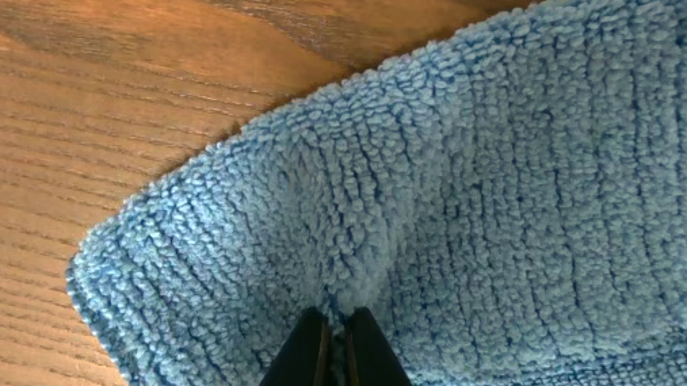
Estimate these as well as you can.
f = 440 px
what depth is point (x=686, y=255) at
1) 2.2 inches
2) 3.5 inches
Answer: 2) 3.5 inches
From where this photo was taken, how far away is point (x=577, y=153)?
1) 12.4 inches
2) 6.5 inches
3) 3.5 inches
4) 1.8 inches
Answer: 3) 3.5 inches
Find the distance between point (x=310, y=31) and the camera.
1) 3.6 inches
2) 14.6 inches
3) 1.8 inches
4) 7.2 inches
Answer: 1) 3.6 inches
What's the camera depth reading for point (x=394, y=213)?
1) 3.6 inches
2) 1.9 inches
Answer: 1) 3.6 inches
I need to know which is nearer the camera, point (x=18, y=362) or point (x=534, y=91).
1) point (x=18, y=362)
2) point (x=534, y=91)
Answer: 2) point (x=534, y=91)
